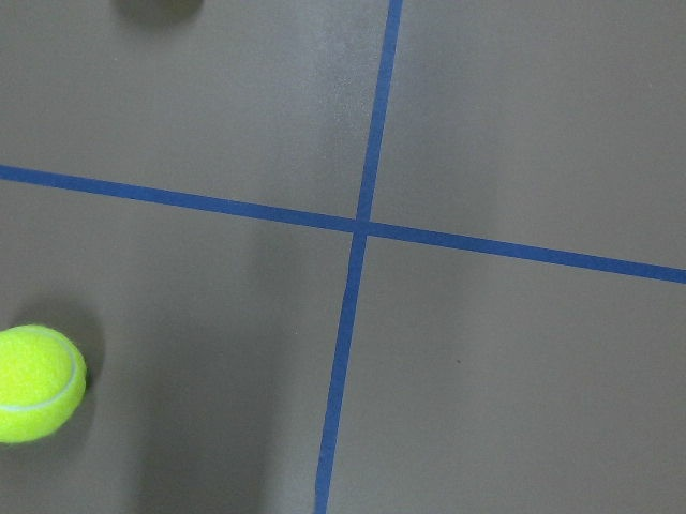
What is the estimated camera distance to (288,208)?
1.171 ft

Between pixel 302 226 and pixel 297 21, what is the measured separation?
157 millimetres

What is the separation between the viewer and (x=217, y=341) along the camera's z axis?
1.130 feet

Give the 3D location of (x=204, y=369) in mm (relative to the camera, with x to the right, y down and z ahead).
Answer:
(-96, 79, 342)

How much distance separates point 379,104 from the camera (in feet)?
1.21

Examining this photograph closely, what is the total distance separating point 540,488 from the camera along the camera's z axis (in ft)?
1.12

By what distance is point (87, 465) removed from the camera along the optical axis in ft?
1.09

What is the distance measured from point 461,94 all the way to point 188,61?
20.5 cm

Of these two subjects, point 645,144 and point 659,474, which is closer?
point 659,474

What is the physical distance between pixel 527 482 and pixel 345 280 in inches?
7.42

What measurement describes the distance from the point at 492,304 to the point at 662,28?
0.847 ft

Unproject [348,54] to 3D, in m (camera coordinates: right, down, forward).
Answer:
(0.004, -0.151, 0.372)

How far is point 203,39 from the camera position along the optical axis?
1.211 ft

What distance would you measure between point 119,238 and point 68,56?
5.63 inches

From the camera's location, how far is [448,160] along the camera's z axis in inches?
14.38

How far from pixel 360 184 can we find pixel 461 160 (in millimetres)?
77

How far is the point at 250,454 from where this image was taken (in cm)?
33.6

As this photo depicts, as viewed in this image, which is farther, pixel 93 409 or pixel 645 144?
pixel 645 144

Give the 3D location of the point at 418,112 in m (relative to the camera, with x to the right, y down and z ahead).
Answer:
(0.056, -0.106, 0.369)

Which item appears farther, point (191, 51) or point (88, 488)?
point (191, 51)

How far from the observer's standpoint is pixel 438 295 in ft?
1.16
